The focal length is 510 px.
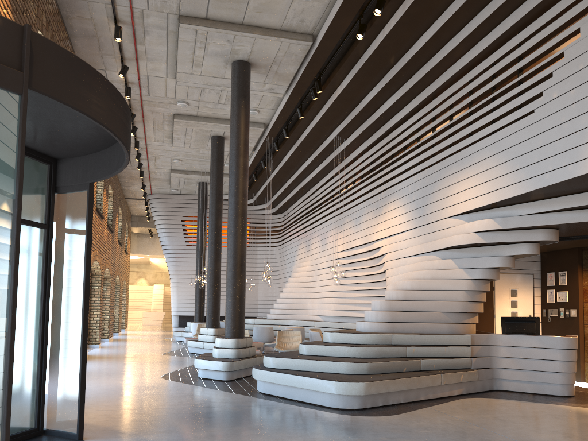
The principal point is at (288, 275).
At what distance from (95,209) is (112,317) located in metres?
6.95

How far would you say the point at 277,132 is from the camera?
13.5 meters

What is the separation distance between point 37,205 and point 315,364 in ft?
13.6

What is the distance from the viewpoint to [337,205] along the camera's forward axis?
14336mm

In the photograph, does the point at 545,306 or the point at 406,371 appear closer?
the point at 406,371

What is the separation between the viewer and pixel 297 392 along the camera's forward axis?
6974 mm

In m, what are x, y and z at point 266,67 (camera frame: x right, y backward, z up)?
(-0.43, -9.97, 4.09)

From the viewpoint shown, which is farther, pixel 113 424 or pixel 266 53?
pixel 266 53

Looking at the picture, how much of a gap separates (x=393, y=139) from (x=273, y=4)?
421 cm

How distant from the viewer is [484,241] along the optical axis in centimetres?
786

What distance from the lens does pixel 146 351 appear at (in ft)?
46.5

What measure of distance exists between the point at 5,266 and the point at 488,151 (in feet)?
22.8

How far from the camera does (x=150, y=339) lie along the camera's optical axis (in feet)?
64.7

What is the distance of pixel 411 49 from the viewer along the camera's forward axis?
863 centimetres

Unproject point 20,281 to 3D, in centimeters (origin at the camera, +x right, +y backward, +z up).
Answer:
(-247, -468, -5)

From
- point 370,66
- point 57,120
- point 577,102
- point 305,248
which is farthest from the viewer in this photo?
point 305,248

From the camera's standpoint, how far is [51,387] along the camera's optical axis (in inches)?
195

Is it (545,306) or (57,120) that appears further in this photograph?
(545,306)

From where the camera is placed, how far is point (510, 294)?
10.3 metres

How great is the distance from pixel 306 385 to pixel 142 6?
659 centimetres

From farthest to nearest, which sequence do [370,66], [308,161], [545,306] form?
[308,161] → [545,306] → [370,66]

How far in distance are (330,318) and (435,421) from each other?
924 cm

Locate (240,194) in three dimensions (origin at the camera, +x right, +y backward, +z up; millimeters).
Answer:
(-890, -9535, 1513)
